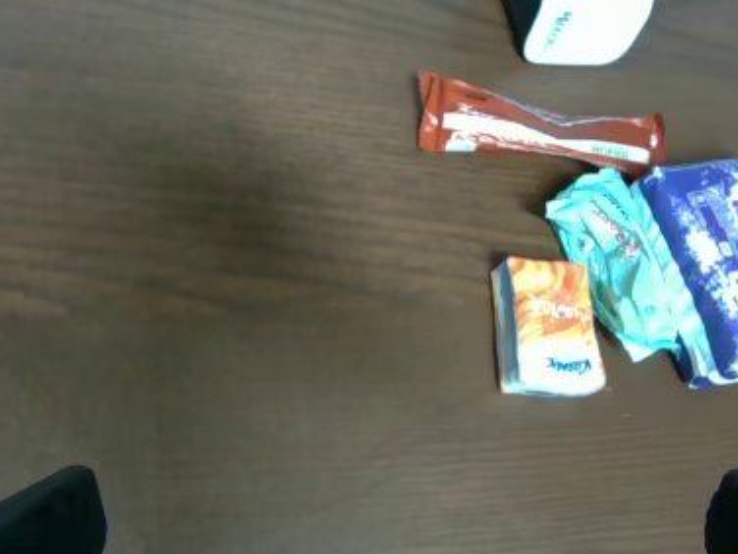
How far is the spot at pixel <682, 185> from where the picture was taken?
Estimated at 36.7 centimeters.
What depth would a depth sensor at the camera report for the spot at pixel <232, 368>?
Around 32.4 centimeters.
I want to know how far the spot at pixel <646, 362> is from the camera.
It's 37.9 centimeters away.
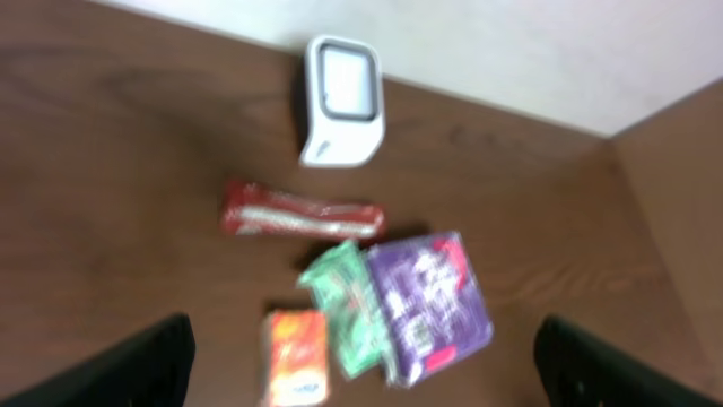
How far is the spot at pixel <340, 52> from where the picture was taken?
Estimated at 39.1 centimeters.
What depth would a depth sensor at the camera report for the spot at pixel <358, 88>?
Around 40.6 centimeters.
I want to know how far the spot at pixel <40, 27> is from the camera.
It's 33.3 centimeters away.
